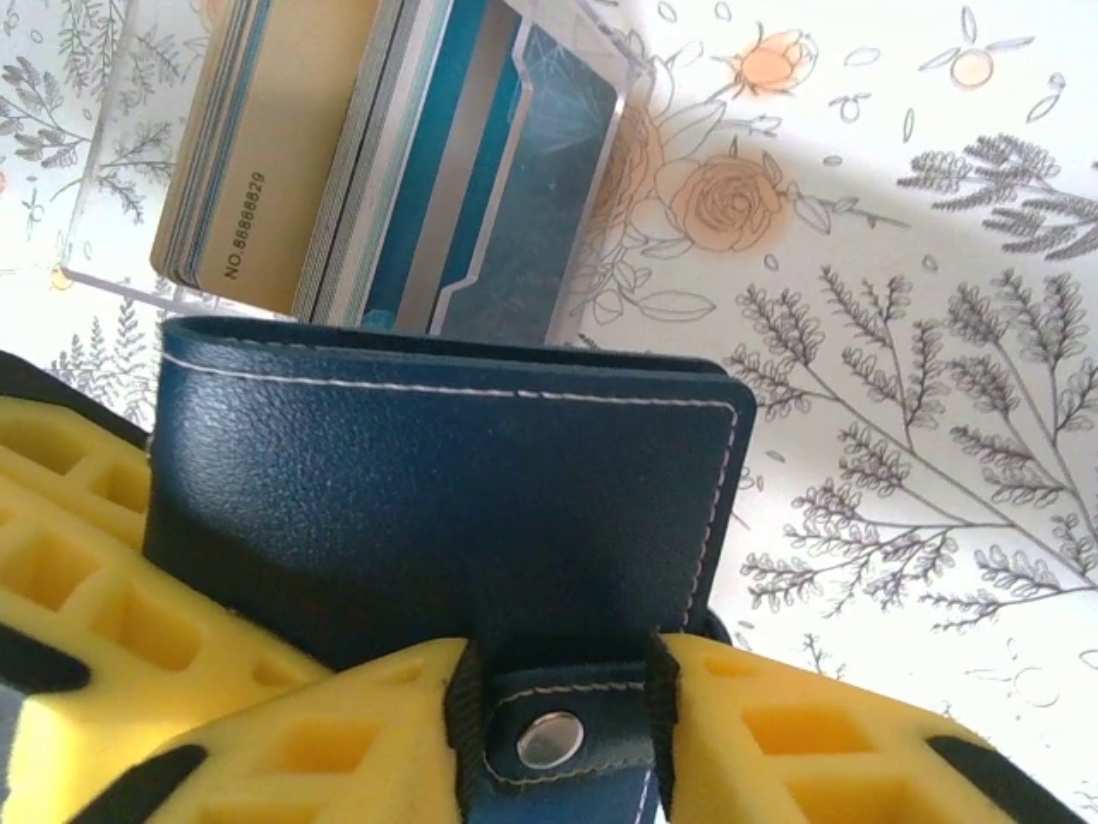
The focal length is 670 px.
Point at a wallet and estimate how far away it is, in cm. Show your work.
Location: (371, 493)
Edge pixels: (147, 552), (707, 602)
Span in the image = √((707 - 147)² + (602 - 552)²) = 562 px
Real span ≈ 7.4 cm
Distance from the camera = focal length × real span / span in the image = 670 × 7.4 / 562 = 8.8 cm
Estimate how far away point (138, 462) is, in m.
0.096
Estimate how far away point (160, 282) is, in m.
0.242
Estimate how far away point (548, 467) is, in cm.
8.5
